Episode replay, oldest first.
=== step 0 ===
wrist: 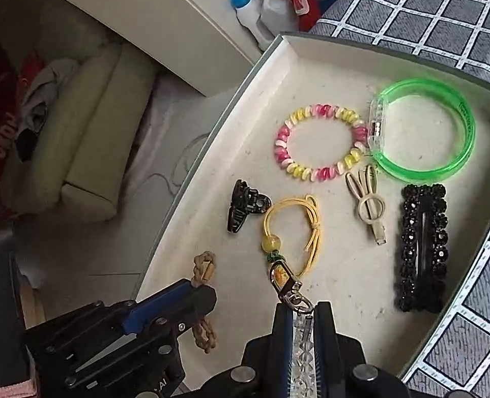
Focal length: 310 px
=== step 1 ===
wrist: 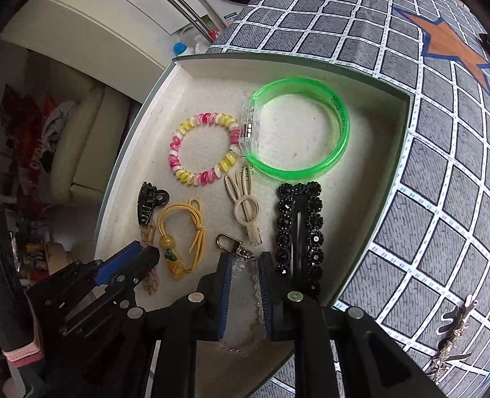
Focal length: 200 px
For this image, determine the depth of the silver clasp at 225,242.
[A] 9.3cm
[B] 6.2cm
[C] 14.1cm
[C]
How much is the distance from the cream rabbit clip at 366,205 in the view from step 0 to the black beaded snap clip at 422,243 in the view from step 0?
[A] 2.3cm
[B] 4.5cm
[B]
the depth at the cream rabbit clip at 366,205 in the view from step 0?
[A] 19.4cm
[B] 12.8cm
[A]
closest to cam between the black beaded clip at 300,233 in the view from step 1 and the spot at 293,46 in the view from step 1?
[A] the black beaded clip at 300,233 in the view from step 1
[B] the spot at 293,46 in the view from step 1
[A]
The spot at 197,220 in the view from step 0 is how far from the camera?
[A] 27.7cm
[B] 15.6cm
[A]
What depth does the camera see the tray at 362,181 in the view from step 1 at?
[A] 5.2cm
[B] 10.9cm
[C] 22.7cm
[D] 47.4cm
[B]
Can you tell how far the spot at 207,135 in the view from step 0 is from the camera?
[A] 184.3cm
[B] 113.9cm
[B]
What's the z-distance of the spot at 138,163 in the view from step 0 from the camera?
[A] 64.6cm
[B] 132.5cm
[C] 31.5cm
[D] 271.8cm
[B]
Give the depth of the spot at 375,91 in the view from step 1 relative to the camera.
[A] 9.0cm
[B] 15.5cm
[A]
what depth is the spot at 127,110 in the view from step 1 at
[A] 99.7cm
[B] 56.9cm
[A]
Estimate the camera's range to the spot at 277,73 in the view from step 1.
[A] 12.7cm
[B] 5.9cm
[A]
